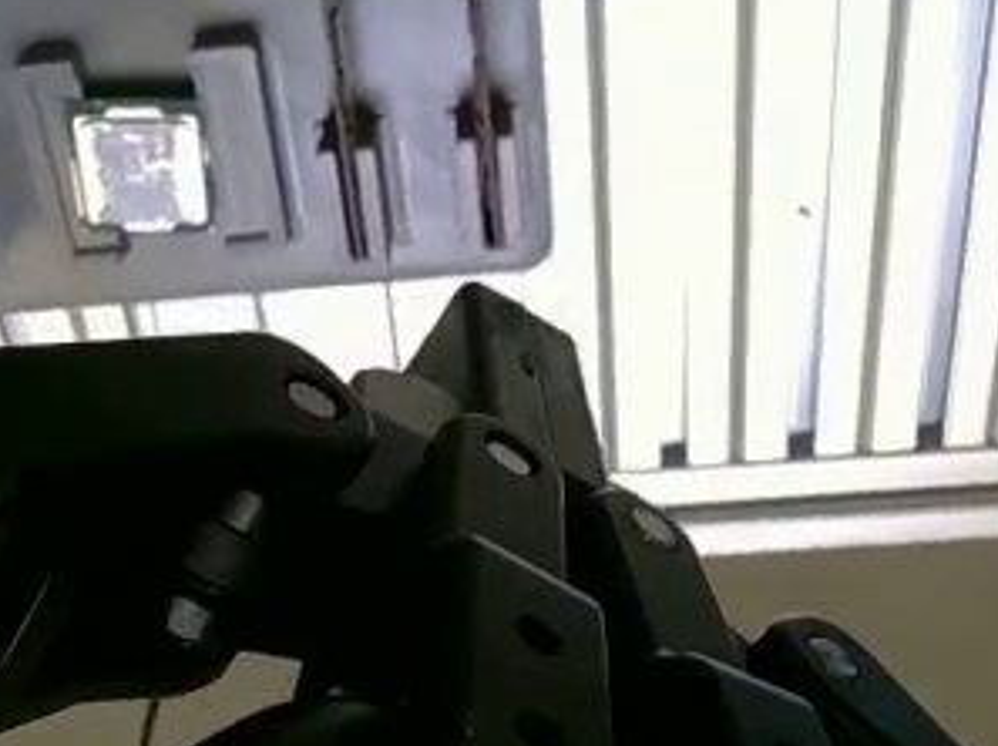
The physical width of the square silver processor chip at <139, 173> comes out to 3 centimeters.
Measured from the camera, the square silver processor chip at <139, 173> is 35 centimeters away.
